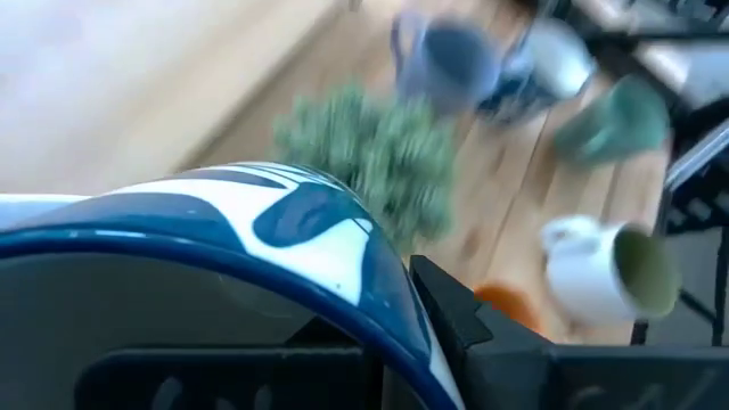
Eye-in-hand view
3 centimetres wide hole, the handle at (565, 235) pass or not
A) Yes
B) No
B)
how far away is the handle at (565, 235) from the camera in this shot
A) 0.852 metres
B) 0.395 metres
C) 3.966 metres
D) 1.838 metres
B)
